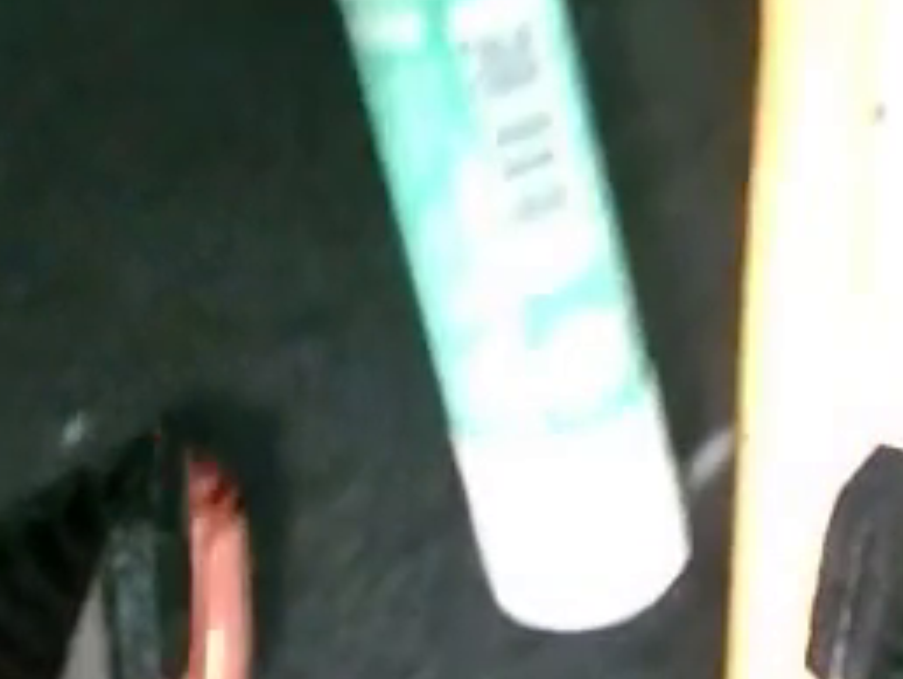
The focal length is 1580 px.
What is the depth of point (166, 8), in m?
0.17
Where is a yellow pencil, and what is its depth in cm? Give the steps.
Position in the image: (806, 411)
Opposite edges: (743, 361), (855, 366)
Span in the image = √((855 − 743)² + (366 − 361)²) = 112 px
True span ≈ 1.2 cm
Depth = focal length × true span ÷ span in the image = 1580 × 1.2 ÷ 112 = 16.9 cm
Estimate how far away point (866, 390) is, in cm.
18.8
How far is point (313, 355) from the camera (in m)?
0.18
